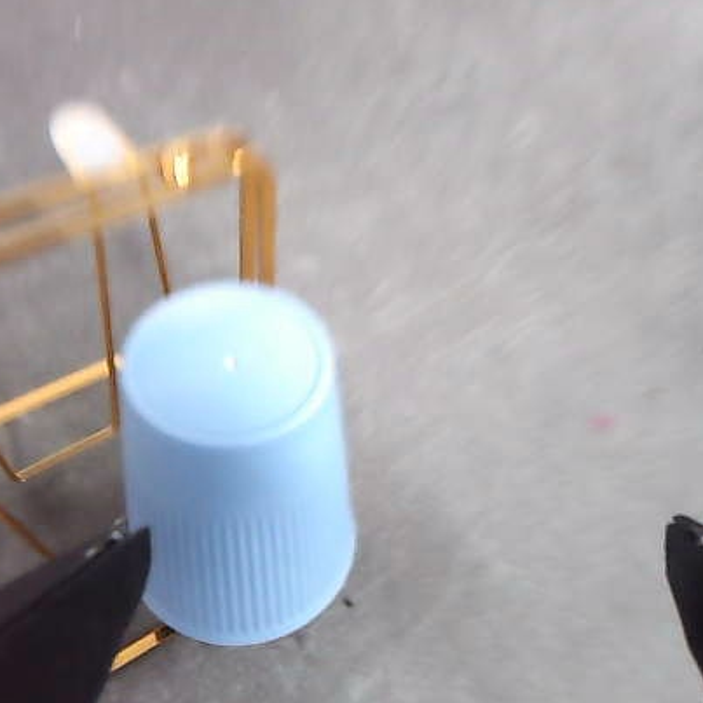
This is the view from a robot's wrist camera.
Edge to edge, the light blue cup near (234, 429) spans 6.4 cm.
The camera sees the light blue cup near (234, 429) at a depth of 20.5 cm.
